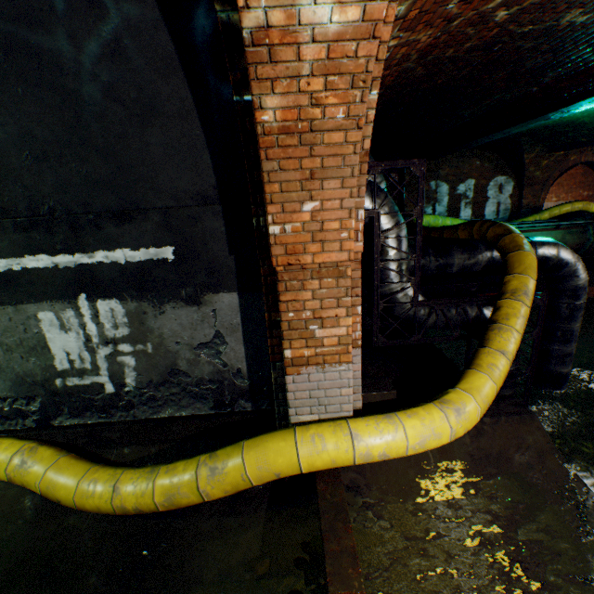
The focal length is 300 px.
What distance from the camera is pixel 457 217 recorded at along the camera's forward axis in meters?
12.9

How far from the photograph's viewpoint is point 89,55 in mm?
2080

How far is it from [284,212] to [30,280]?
116 inches

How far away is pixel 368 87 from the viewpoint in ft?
5.79

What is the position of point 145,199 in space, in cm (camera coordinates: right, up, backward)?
(-148, 95, -290)

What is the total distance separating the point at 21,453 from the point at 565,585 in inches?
216

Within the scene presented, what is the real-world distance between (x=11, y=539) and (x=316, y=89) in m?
4.86

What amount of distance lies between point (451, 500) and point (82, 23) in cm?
501

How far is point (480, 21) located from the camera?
10.7 ft

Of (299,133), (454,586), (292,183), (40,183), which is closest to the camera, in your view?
(299,133)

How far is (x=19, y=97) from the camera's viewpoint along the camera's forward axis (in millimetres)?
2273

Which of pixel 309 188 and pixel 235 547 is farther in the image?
pixel 235 547

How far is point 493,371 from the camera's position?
138 inches

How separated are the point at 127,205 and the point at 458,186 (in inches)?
525

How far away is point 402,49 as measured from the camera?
354 cm

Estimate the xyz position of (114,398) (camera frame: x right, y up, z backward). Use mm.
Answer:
(-2261, -1260, -3682)

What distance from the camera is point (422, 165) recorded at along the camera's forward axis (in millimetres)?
3994

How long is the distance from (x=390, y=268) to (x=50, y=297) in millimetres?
4250

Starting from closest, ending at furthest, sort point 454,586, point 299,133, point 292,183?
point 299,133, point 292,183, point 454,586

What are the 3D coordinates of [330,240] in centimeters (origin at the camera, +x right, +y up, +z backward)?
(28, 47, -248)

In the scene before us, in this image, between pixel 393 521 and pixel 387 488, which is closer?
pixel 393 521

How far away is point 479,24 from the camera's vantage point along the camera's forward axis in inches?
130

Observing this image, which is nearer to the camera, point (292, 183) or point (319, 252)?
point (292, 183)
